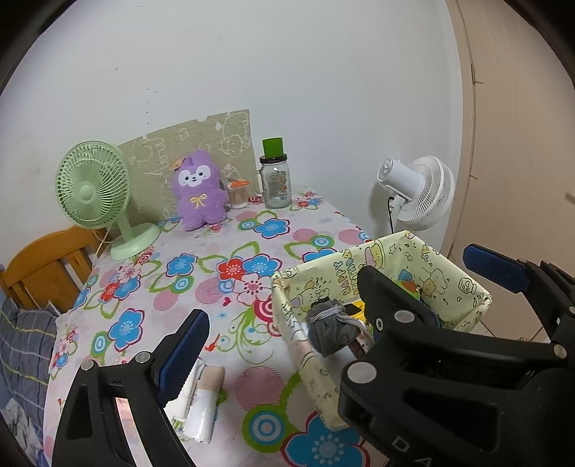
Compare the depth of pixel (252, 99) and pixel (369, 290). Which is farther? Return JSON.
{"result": "pixel (252, 99)"}
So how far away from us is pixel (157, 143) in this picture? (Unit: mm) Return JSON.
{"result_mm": 506}
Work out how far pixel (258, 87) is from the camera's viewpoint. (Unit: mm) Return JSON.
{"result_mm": 514}
